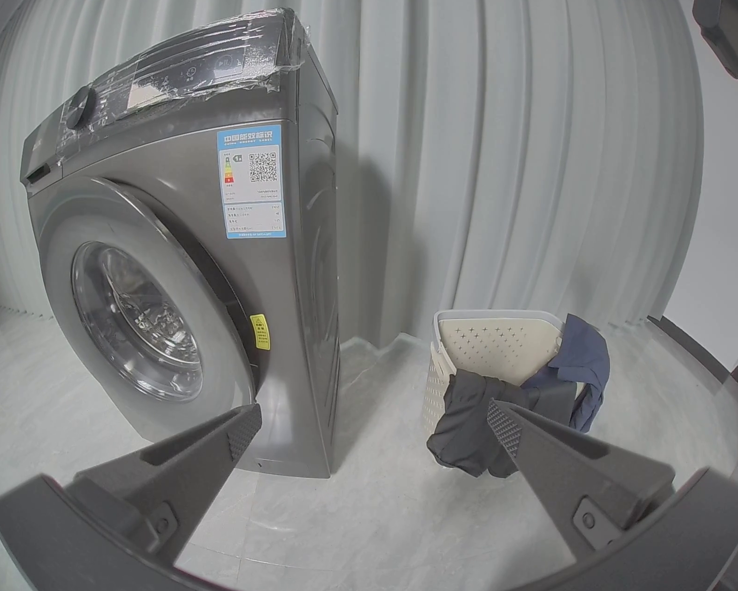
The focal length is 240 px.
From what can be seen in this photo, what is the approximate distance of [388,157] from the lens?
2.122 ft

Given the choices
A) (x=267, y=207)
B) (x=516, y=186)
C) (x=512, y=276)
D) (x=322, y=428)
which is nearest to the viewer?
(x=267, y=207)

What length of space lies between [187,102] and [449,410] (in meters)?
0.58

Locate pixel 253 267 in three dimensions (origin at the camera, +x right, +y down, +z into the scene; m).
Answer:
(-0.128, -0.030, 0.252)

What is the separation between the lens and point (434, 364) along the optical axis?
55.8 cm

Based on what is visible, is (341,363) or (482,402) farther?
(341,363)

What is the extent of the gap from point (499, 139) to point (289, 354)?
2.854 feet

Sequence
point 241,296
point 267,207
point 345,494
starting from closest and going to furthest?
point 267,207
point 241,296
point 345,494

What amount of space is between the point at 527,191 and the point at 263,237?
0.94 metres

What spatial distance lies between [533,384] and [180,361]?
821 mm

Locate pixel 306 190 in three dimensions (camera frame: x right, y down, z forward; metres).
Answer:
(-0.075, -0.125, 0.269)

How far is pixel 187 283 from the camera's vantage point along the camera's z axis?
0.21 metres

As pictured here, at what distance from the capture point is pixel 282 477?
0.52 metres

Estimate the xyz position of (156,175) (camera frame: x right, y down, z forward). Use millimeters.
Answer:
(-235, -129, 194)

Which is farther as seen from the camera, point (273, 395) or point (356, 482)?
point (356, 482)

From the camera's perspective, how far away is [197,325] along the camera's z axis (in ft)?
0.81

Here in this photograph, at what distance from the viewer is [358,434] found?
0.65 m

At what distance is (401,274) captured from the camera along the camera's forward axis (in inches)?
33.54

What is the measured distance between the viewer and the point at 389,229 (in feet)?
2.42

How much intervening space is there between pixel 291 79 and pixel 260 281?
0.21m

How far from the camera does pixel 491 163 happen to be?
0.70 m

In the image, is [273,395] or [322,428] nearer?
[273,395]

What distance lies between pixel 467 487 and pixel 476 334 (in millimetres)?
412
